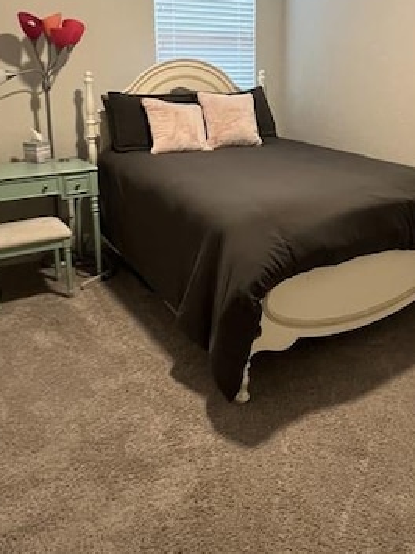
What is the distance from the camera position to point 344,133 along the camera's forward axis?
11.9 feet

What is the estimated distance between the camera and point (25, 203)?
3.55 meters

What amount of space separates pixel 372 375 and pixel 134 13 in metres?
2.75

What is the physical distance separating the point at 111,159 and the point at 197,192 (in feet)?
3.38

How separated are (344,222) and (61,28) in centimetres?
211

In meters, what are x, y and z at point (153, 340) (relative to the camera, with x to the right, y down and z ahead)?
(-0.24, 0.27, 2.67)

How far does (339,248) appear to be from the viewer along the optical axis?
2075 mm

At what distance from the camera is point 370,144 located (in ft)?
11.2

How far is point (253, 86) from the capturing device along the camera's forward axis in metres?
3.97

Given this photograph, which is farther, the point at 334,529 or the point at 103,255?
the point at 103,255

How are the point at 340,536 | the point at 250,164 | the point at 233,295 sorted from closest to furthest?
1. the point at 340,536
2. the point at 233,295
3. the point at 250,164

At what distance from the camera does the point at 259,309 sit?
76.9 inches

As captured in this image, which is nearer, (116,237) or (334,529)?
(334,529)

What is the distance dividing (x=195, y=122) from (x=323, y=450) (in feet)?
7.00

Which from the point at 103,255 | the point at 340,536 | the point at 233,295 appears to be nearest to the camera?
the point at 340,536

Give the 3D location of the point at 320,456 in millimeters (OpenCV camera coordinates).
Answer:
(400, 590, 1907)

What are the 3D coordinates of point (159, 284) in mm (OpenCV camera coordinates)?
(-214, 10, 2650)

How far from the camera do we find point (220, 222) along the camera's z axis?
6.88ft

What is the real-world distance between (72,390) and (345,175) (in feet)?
5.14

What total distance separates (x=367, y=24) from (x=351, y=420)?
251 centimetres

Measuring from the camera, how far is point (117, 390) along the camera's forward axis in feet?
7.60

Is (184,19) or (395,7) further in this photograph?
(184,19)

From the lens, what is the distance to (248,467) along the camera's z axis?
189 centimetres
